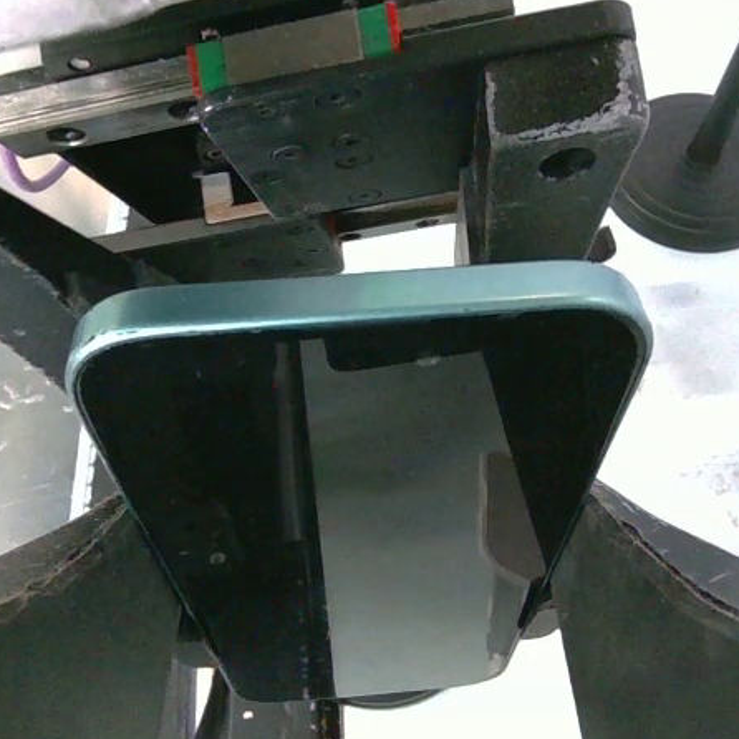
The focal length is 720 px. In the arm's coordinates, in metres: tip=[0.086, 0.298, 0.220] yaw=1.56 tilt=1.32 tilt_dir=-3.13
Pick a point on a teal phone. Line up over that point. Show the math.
Teal phone: at (352, 425)
Where the gripper would land: (367, 474)
Gap right in the picture ≈ 0.003 m
Gap up in the picture ≈ -0.011 m (measured in the arm's xy plane; from this camera angle, the point appears above the landing spot)
Picture right, in the arm's axes = (cos(yaw), sin(yaw)) = (cos(1.56), sin(1.56)) = (0.011, 1.000)
Picture up, in the arm's axes = (-sin(yaw), cos(yaw)) = (-1.000, 0.011)
Move = gap right × picture right + gap up × picture up = 0.003 × (0.011, 1.000) + (-0.011) × (-1.000, 0.011) = (0.011, 0.003) m
New position = tip + move = (0.086, 0.298) + (0.011, 0.003) = (0.097, 0.301) m
Distance to move = √(0.011² + 0.003²) = 0.011 m
Lined up before moving (within 0.02 m)? 0.011 < 0.02, so yes
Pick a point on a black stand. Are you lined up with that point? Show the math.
Black stand: at (703, 196)
Where the gripper would land: (367, 474)
Gap right in the picture ≈ 0.178 m
Gap up in the picture ≈ 0.228 m
Picture right, in the arm's axes = (cos(yaw), sin(yaw)) = (cos(1.56), sin(1.56)) = (0.011, 1.000)
Picture up, in the arm's axes = (-sin(yaw), cos(yaw)) = (-1.000, 0.011)
Move = gap right × picture right + gap up × picture up = 0.178 × (0.011, 1.000) + 0.228 × (-1.000, 0.011) = (-0.226, 0.181) m
New position = tip + move = (0.086, 0.298) + (-0.226, 0.181) = (-0.140, 0.479) m
Distance to move = √((-0.226)² + 0.181²) = 0.290 m
Lined up (within 0.02 m)? 0.290 ≥ 0.02, so no
